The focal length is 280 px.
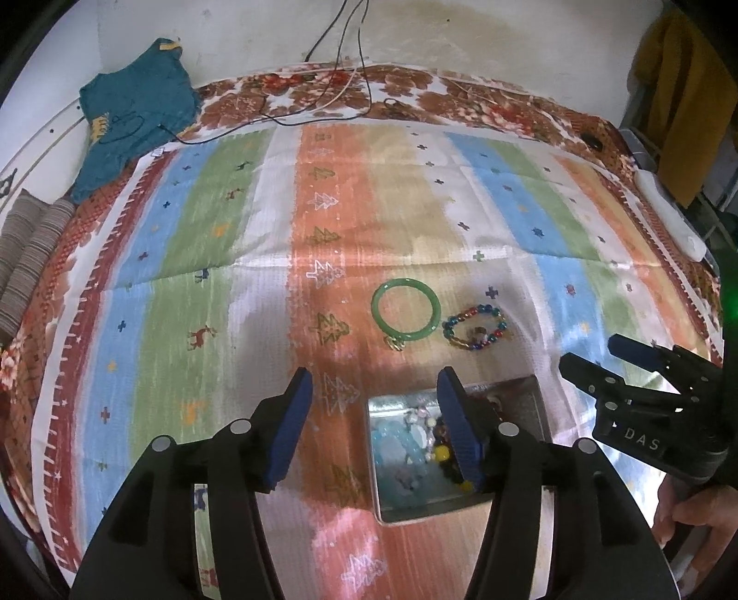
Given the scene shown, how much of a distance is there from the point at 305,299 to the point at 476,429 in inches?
9.53

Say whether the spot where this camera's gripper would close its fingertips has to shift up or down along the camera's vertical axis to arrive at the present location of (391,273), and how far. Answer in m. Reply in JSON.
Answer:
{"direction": "up", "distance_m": 0.071}

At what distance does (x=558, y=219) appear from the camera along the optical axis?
0.43m

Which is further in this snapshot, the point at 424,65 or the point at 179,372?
the point at 424,65

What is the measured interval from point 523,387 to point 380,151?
44.9cm

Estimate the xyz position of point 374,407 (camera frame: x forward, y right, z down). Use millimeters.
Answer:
(191, 0, 73)

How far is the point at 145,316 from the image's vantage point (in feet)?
0.84

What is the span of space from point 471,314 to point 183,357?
0.31m

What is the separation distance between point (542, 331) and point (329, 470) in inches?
10.84

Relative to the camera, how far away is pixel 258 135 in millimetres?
478

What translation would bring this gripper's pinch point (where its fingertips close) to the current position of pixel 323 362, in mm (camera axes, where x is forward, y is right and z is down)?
(126, -47, 19)

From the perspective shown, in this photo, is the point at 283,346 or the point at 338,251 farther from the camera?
the point at 338,251

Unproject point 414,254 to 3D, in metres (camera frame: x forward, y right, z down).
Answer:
(0.338, 0.049, -0.061)

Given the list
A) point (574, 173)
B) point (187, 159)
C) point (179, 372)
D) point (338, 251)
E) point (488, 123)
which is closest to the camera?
point (179, 372)

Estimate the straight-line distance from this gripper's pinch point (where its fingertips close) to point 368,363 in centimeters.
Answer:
13.6

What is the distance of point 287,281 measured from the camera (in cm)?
30.0

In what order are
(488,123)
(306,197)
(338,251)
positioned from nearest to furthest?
(338,251) → (306,197) → (488,123)

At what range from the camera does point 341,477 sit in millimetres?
200

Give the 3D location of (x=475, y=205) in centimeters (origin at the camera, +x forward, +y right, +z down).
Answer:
(40.5, 15.8, -15.5)

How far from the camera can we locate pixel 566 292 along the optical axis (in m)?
0.33

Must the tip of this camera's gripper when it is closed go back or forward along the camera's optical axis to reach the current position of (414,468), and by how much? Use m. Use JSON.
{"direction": "forward", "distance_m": 0.081}

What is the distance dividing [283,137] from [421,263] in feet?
1.29

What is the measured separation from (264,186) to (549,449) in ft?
1.48

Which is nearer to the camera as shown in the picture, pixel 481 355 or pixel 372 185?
pixel 481 355

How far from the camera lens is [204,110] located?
54.0 centimetres

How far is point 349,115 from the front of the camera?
55.0cm

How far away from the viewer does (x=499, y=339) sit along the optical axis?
287mm
